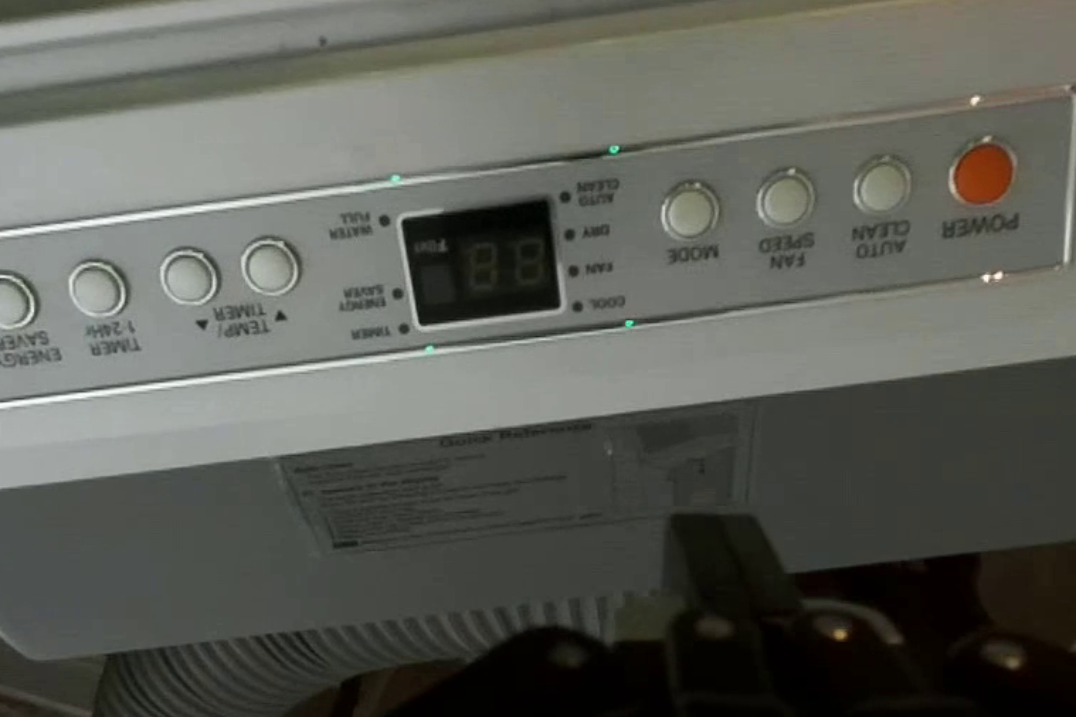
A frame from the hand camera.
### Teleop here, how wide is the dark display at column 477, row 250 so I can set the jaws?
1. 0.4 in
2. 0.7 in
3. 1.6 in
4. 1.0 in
3

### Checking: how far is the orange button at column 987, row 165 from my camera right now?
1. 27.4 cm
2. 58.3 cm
1

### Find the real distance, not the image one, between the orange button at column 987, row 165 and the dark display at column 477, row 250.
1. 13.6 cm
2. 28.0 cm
1

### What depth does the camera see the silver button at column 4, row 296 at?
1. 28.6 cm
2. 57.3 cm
1

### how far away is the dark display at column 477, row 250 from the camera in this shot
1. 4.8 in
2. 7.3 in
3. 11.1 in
3

